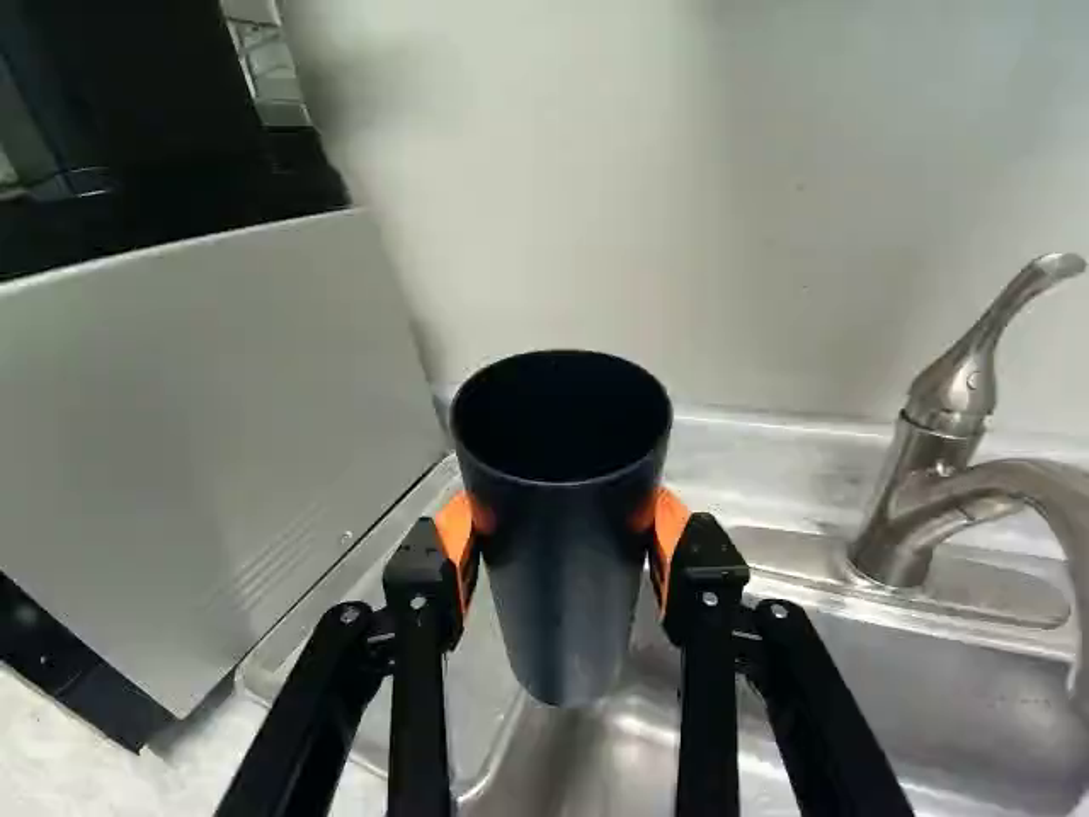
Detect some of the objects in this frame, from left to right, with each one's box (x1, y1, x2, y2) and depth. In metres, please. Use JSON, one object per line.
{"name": "stainless steel sink", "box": [461, 592, 1089, 817], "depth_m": 0.335}
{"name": "metal faucet", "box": [847, 254, 1089, 720], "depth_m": 0.264}

